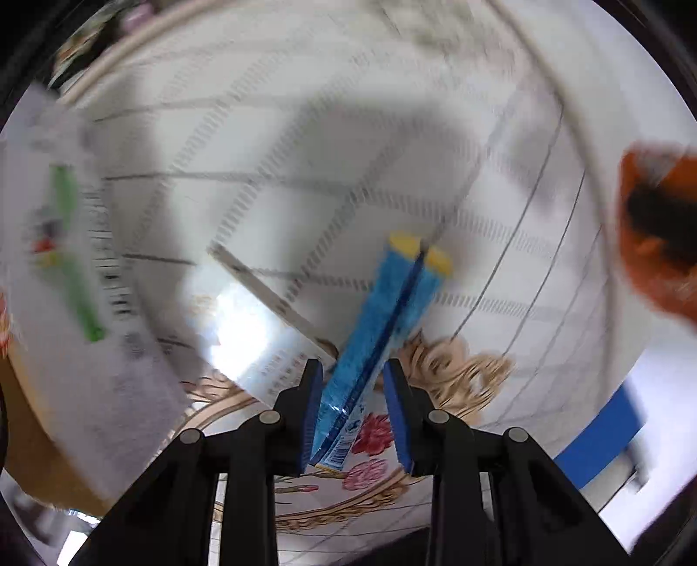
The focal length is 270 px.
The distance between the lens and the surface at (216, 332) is 0.153 metres.
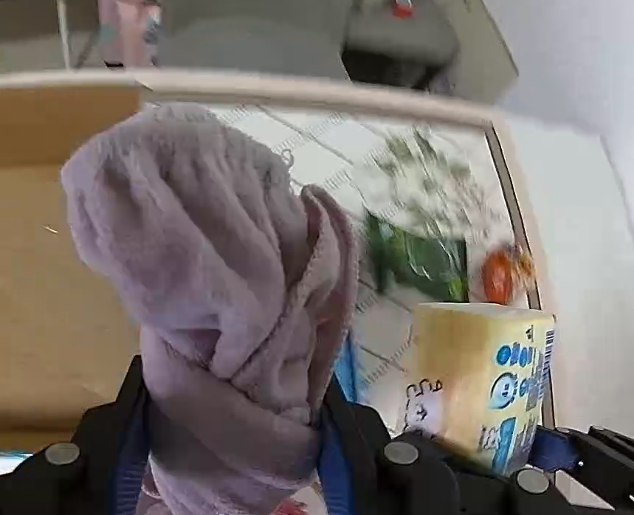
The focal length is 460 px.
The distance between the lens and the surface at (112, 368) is 0.324 metres.
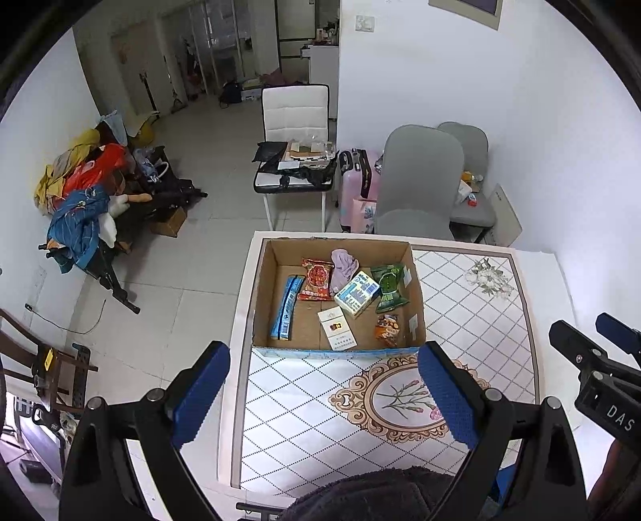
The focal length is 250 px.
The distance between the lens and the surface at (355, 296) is 0.552 metres.
